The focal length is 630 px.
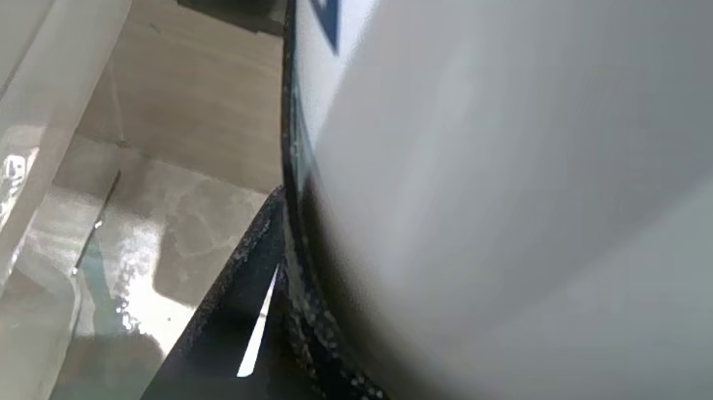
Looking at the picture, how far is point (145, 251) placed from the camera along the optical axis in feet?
2.028

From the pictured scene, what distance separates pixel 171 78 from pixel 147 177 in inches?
6.62

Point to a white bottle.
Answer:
(594, 171)

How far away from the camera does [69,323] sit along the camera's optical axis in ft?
1.884

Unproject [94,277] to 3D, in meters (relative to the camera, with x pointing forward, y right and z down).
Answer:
(0.596, -0.250, 0.074)

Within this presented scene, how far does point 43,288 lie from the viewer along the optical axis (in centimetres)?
57.9

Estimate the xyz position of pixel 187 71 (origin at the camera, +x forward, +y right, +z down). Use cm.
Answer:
(49.5, -13.3, -10.0)

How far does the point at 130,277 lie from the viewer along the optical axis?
1.988 ft

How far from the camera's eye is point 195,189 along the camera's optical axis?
2.152 feet

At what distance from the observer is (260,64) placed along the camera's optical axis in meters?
0.462

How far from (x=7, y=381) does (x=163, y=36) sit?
0.326m

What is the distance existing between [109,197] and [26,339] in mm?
156

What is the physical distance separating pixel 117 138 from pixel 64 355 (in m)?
0.217

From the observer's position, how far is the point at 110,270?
60.4 centimetres

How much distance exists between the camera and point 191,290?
0.612 metres
